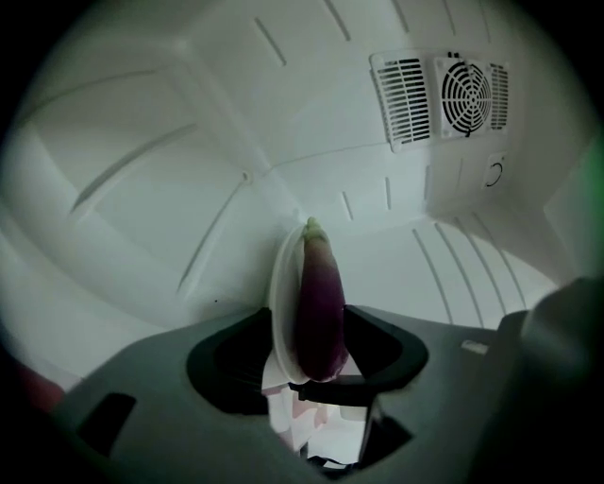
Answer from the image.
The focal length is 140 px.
Out of the surface at column 394, row 236 and the fridge at column 311, row 124, which is closer in? Reply in plain English.
Answer:
The fridge at column 311, row 124 is the nearer one.
Ranking the surface at column 320, row 203 and the surface at column 261, row 141 by distance from the camera, which comes out farther? Reply in plain English.
Answer:
Probably the surface at column 320, row 203.
does the camera sit more than 4 in from the surface at column 245, row 164
Answer:
Yes
Looking at this photo, what's the depth of the surface at column 397, row 156? Use inches. Reply in plain English.
Answer:
It's roughly 5.8 in from the lens.
